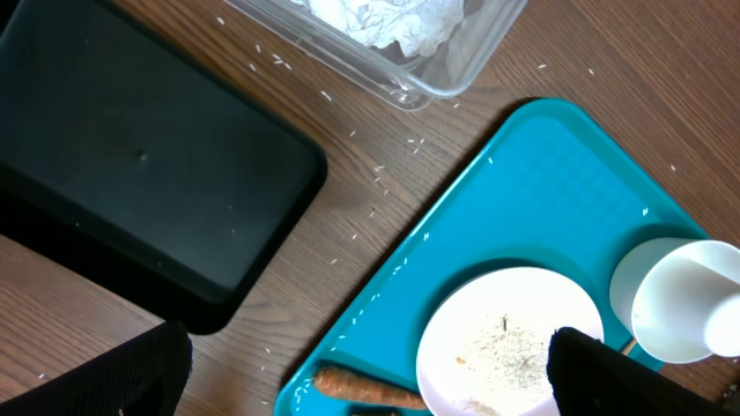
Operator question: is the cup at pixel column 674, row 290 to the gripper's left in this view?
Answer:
no
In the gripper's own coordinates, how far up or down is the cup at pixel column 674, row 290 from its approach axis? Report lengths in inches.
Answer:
down: 5.2 inches
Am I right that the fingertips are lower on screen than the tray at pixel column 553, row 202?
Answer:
yes
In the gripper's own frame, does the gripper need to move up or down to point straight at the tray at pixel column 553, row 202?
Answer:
down
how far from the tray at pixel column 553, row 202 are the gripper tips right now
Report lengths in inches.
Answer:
roughly 12.2 inches
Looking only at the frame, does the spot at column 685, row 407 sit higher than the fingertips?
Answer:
no
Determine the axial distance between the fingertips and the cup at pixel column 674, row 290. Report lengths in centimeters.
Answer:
roughly 18.5 centimeters
